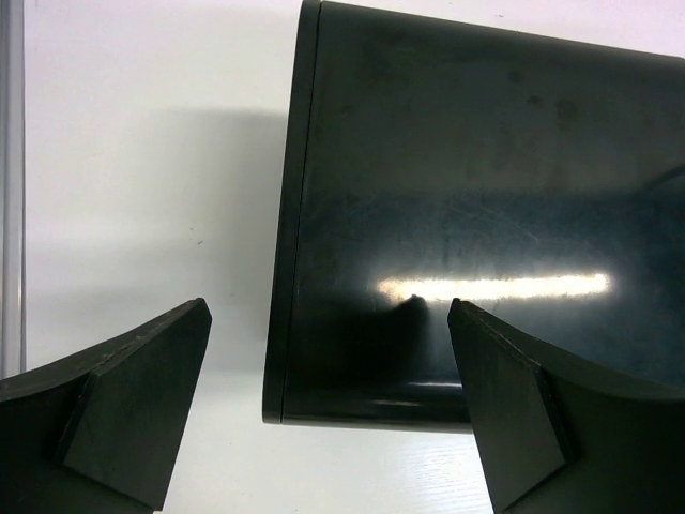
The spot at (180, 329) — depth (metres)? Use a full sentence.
The distance from the camera to the spot at (180, 329) is 0.124m.

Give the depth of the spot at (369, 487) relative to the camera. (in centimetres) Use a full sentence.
The z-distance from the camera to the spot at (369, 487) is 34.3cm.

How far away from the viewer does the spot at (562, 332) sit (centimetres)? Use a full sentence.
The z-distance from the camera to the spot at (562, 332) is 17.5cm.

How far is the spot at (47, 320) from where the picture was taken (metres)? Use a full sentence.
In camera coordinates, the spot at (47, 320) has a depth of 0.325m.

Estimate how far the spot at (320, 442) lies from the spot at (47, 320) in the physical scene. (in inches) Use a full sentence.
The 3D distance between the spot at (47, 320) and the spot at (320, 442) comes to 9.3in.

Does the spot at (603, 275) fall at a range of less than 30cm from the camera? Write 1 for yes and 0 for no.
1

